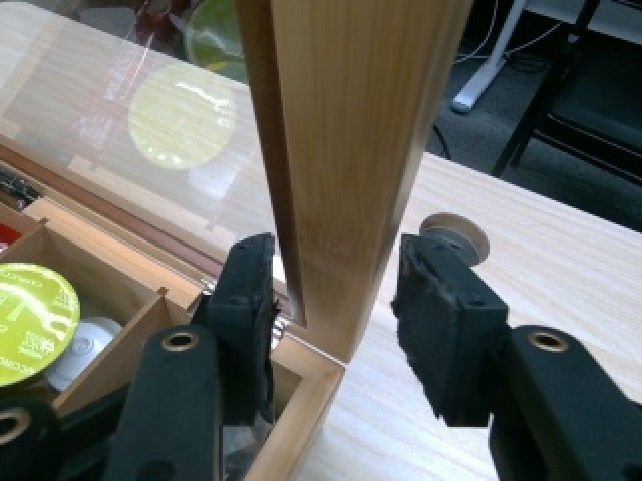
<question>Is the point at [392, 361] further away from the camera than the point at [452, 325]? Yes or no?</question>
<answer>yes</answer>
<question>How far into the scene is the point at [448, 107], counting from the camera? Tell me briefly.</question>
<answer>Depth: 64 inches.</answer>
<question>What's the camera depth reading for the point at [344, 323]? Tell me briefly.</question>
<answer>It's about 5 inches away.</answer>
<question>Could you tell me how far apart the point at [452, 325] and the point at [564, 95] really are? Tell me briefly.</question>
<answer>I get 40 inches.</answer>
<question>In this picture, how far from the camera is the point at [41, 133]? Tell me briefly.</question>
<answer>It's 8 inches away.</answer>
